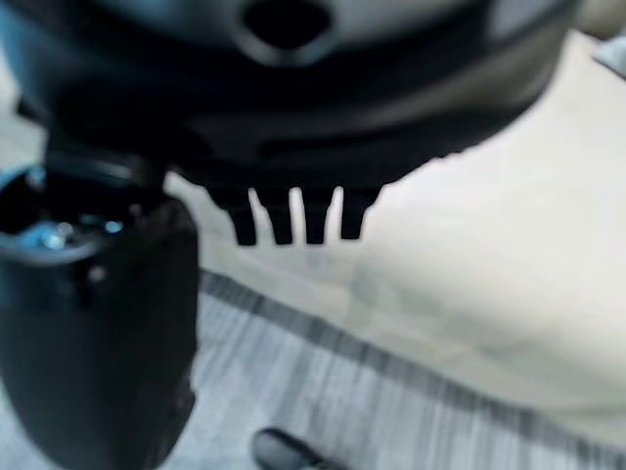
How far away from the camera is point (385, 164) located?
7.3cm

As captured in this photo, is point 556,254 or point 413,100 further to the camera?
point 556,254

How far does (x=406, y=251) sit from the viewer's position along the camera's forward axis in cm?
26.5

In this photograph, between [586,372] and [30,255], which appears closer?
[30,255]

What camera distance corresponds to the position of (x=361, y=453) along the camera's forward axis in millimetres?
538

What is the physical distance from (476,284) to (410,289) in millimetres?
59

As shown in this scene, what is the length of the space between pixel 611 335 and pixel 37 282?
14.42 inches

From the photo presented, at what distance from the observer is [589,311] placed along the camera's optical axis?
0.242 meters

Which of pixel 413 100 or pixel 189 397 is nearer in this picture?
pixel 413 100

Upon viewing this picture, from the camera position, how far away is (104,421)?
9.0cm

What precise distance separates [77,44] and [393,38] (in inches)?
1.99

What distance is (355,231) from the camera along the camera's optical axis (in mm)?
126

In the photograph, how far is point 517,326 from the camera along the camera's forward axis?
0.276 m

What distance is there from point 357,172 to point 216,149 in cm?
3.5

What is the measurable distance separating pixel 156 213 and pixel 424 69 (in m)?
0.068

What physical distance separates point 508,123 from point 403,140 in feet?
0.085

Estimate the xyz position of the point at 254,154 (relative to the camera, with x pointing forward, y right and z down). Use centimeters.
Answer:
(6.7, -1.3, -2.1)

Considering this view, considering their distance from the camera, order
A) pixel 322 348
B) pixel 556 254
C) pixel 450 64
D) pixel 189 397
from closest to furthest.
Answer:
pixel 450 64
pixel 189 397
pixel 556 254
pixel 322 348

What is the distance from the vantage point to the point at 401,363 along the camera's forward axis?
61.1 cm

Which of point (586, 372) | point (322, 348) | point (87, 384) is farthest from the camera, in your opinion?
point (322, 348)

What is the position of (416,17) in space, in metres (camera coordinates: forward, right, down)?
(0.046, 0.016, -0.036)

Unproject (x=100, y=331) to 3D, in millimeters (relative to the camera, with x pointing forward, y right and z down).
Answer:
(71, -51, 21)

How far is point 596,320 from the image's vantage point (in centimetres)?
24.3
